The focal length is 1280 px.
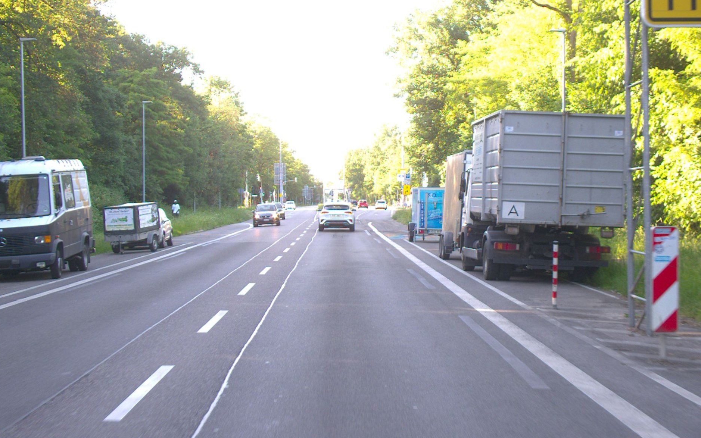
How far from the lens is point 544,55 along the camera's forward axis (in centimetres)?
7506

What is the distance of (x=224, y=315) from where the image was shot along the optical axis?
664 inches

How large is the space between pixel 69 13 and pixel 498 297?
39.5 m

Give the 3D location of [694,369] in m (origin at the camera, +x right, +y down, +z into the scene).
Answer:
(3.20, 1.39, 11.91)

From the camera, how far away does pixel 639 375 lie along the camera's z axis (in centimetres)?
1147

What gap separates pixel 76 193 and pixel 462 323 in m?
15.3

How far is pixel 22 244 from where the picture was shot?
27305 mm

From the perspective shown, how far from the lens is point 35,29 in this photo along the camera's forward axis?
186ft

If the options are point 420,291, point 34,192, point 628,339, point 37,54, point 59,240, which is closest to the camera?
point 628,339

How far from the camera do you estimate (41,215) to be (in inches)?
1095

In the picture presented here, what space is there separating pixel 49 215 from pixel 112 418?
19514 millimetres

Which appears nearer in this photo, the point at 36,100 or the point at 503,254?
the point at 503,254

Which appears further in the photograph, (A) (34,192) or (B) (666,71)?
(B) (666,71)

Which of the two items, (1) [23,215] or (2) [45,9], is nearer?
(1) [23,215]

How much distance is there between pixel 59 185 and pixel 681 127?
18.1 meters

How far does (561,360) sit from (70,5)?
47076 mm

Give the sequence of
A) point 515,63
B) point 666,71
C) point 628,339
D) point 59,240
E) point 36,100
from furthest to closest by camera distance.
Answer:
point 515,63
point 36,100
point 666,71
point 59,240
point 628,339

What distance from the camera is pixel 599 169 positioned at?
23197mm

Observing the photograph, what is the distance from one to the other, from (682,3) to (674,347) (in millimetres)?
3757

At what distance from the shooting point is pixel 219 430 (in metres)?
8.44

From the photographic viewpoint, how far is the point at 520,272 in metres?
24.6

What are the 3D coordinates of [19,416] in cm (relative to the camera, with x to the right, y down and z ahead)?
(-238, 141, 919)

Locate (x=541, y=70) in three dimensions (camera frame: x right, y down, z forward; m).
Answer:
(10.04, -7.76, 67.34)
